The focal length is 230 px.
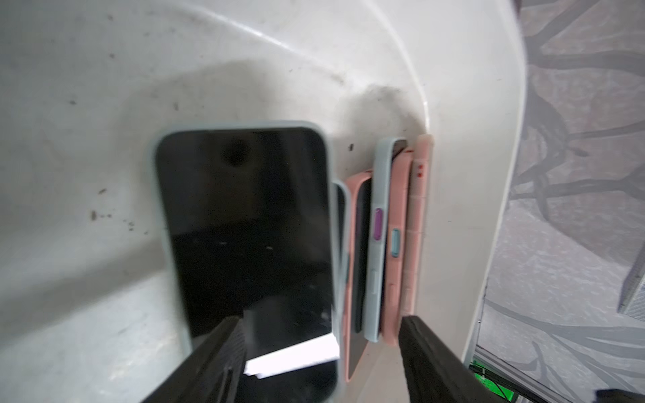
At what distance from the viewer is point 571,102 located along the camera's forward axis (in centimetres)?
41.0

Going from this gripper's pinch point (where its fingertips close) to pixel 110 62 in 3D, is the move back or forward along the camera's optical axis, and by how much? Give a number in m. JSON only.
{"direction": "back", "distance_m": 0.017}

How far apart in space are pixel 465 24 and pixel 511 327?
82.9cm

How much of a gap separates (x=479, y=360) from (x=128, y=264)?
98.7 cm

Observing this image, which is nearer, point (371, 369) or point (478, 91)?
point (478, 91)

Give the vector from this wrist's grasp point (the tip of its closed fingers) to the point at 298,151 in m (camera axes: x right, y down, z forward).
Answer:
(-0.010, -0.071, 0.003)

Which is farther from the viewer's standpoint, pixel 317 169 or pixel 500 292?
pixel 500 292

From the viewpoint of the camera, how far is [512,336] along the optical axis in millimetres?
652

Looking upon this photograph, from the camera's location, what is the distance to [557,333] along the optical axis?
563 mm

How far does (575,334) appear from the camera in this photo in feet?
1.746

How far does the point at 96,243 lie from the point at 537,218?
714 millimetres

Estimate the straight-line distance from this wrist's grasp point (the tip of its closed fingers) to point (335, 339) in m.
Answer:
0.039

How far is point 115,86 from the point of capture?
0.080 metres

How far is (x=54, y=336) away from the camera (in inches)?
3.24

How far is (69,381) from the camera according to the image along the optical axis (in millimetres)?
88

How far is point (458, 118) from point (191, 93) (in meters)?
0.195

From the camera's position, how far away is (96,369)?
0.303 ft

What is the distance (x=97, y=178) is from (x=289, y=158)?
0.070 m

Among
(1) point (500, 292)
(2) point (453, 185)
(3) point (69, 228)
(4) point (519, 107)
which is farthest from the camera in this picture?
(1) point (500, 292)

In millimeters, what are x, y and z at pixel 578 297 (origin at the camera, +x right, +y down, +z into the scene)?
(577, 202, 504)

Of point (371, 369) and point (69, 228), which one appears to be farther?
point (371, 369)

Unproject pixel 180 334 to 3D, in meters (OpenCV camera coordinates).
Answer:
(-0.070, 0.062, 0.112)

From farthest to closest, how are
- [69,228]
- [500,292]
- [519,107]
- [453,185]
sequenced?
1. [500,292]
2. [453,185]
3. [519,107]
4. [69,228]

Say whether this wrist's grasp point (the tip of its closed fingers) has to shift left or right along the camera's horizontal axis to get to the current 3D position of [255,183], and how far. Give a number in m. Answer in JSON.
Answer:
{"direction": "left", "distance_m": 0.027}

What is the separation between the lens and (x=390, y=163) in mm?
146

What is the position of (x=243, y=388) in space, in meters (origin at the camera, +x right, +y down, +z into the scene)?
(-0.035, 0.080, 0.102)

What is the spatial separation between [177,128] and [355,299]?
0.143m
